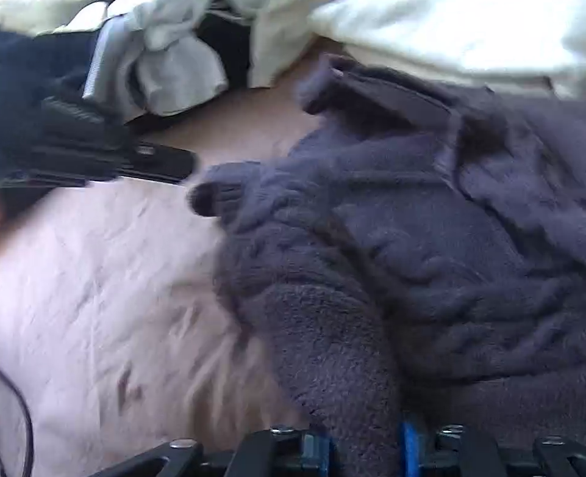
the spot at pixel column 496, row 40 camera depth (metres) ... 0.306
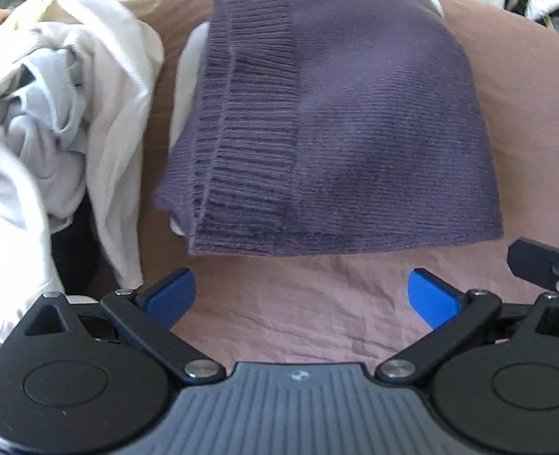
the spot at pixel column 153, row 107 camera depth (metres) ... 0.366
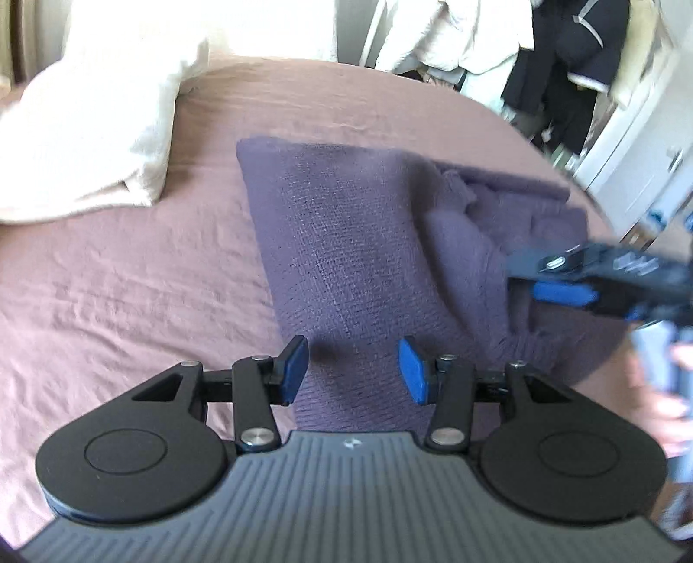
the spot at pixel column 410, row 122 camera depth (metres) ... 0.508
